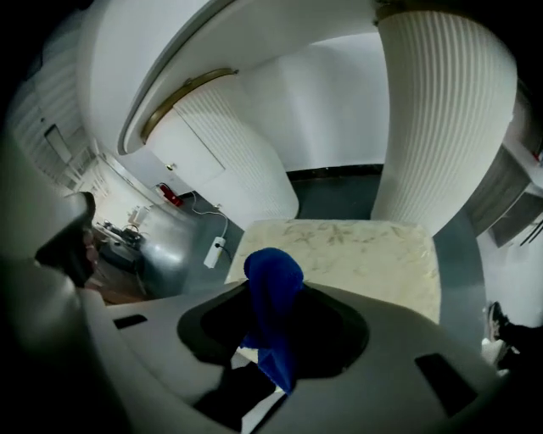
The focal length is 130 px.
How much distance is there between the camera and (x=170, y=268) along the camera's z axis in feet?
3.403

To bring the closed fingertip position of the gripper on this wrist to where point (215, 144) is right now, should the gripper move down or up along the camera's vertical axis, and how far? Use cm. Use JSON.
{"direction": "up", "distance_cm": 25.8}

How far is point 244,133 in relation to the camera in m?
0.349

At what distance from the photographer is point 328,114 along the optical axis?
47.9cm

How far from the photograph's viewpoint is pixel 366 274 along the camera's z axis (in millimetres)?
121

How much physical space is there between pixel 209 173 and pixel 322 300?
42.6 centimetres

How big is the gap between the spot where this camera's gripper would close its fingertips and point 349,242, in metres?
0.115

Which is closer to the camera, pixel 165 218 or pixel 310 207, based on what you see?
pixel 310 207

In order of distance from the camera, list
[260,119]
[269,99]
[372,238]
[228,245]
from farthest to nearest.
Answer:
1. [228,245]
2. [260,119]
3. [269,99]
4. [372,238]

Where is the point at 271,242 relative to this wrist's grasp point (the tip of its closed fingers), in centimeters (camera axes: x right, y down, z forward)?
(0.6, -1.5, 8.8)

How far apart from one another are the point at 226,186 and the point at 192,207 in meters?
1.234

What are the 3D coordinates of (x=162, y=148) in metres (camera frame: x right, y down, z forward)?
(-0.317, -0.200, 0.274)

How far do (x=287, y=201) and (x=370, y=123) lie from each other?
0.577m

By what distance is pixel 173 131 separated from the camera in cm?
24.5

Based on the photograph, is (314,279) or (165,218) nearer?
(314,279)

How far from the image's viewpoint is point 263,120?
58.8 centimetres

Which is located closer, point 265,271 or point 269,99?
point 265,271

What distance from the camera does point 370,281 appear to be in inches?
4.53

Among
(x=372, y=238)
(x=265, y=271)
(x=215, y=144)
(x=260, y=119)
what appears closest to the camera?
(x=265, y=271)

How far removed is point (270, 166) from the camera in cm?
48.3

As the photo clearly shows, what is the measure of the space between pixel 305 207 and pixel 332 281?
62.9 cm

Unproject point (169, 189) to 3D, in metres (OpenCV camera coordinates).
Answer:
(-1.405, -0.387, 1.445)

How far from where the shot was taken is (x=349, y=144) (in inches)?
22.65

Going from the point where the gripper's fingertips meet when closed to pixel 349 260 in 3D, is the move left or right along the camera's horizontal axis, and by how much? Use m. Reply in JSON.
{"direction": "right", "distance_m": 0.101}

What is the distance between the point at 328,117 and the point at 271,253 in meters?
0.702

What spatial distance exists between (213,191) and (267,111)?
0.499 metres

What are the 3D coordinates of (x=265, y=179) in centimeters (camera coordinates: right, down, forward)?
(-2.4, -14.9, 47.9)
